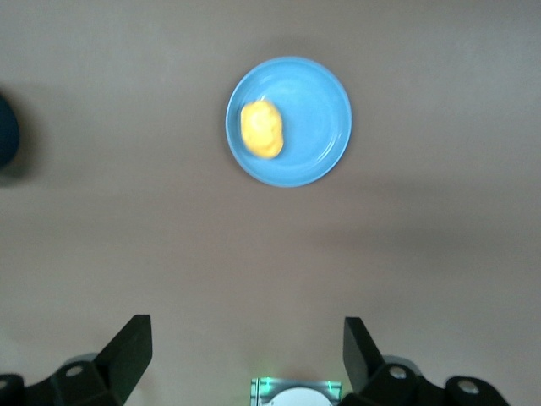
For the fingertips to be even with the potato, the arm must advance 343 mm.
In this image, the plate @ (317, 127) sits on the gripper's right.
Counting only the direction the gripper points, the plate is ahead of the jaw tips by 388 mm.
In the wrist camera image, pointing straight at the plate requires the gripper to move up.
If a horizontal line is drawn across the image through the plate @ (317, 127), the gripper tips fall below it.
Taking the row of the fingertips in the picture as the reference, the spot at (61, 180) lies above it.
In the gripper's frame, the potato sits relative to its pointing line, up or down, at 133 mm up.
